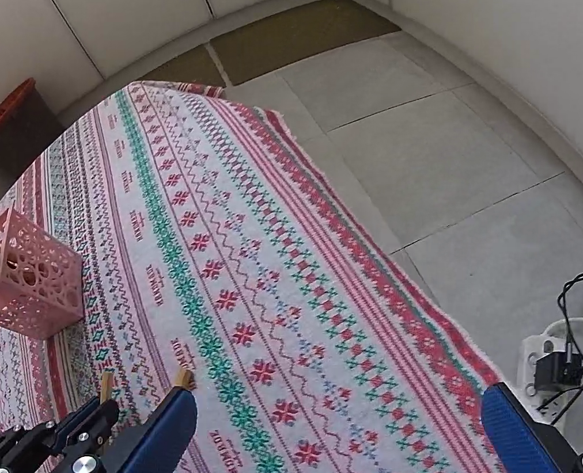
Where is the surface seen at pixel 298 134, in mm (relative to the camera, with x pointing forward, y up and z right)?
(714, 211, 10)

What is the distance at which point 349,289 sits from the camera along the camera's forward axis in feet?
0.734

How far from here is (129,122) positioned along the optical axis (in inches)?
16.52

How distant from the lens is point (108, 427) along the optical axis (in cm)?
18.5

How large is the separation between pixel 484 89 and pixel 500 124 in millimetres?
124

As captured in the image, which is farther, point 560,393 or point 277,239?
point 560,393

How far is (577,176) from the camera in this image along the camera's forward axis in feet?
1.627

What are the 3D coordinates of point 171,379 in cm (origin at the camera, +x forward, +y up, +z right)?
(22.7, -9.7, -8.7)

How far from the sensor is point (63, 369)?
0.848ft

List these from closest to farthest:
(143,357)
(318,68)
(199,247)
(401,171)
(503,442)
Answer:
1. (503,442)
2. (143,357)
3. (199,247)
4. (401,171)
5. (318,68)

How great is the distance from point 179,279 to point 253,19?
1149mm

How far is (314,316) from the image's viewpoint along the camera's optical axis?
22.2cm

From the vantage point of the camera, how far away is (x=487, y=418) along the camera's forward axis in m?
0.087

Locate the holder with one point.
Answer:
(32,280)

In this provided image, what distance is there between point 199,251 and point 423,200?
41.0cm

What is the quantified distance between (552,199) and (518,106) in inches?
8.46

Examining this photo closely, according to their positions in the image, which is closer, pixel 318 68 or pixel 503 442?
pixel 503 442

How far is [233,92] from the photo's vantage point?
0.869m
